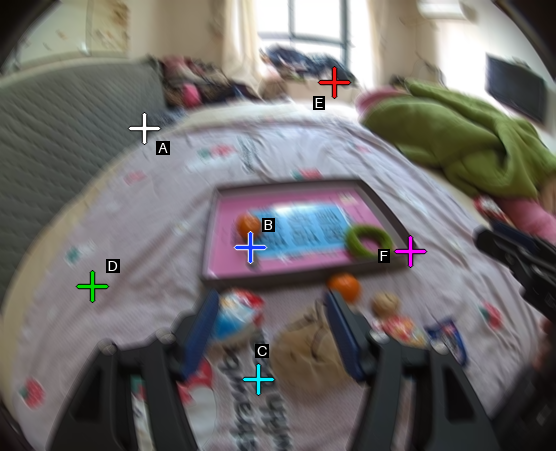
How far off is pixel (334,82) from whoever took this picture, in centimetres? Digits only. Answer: 221.3
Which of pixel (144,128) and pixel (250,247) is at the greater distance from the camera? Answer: pixel (144,128)
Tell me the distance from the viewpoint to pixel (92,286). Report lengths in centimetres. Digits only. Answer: 24.7
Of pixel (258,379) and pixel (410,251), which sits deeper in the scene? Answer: pixel (410,251)
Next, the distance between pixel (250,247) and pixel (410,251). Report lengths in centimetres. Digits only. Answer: 23.6
